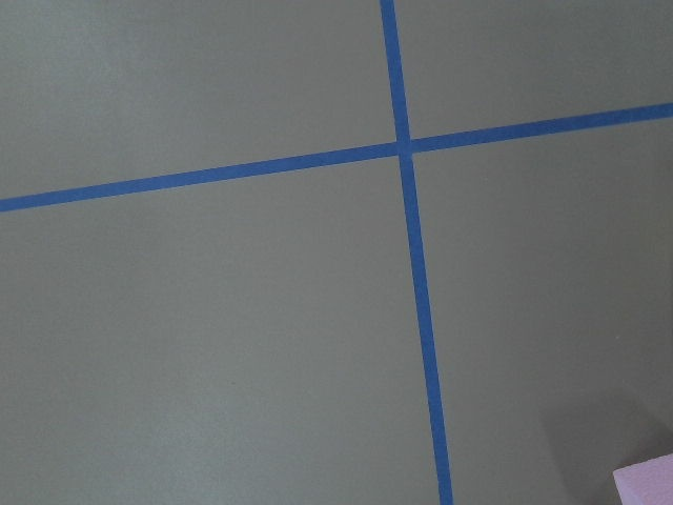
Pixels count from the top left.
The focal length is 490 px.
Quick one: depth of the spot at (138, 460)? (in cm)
~39.7 centimeters

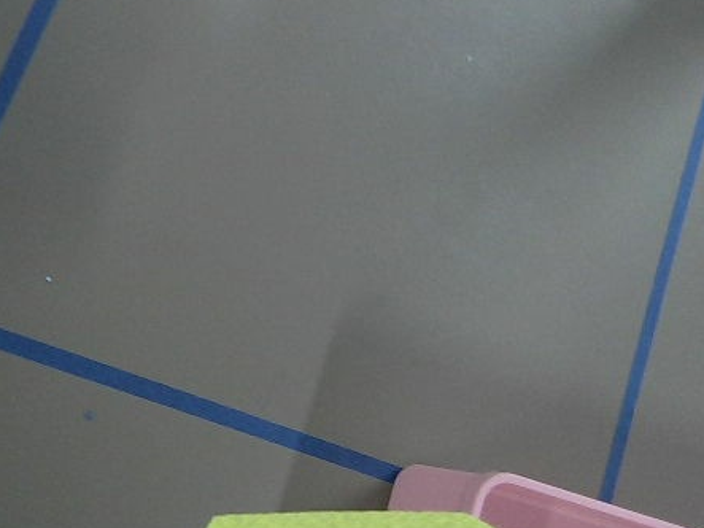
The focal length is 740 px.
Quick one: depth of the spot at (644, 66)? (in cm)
~49.3 centimeters

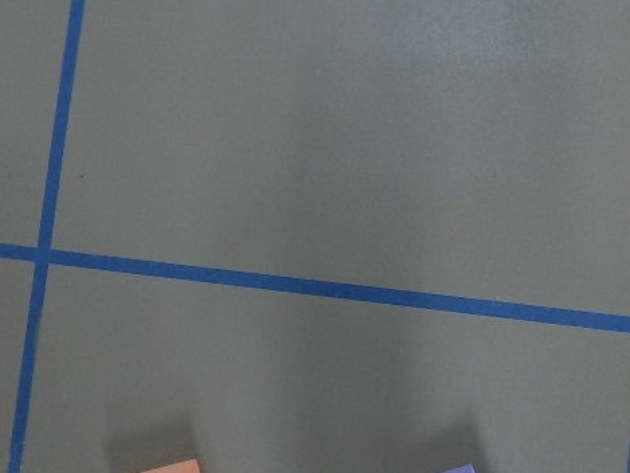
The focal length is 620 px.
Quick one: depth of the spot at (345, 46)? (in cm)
~41.2 centimeters

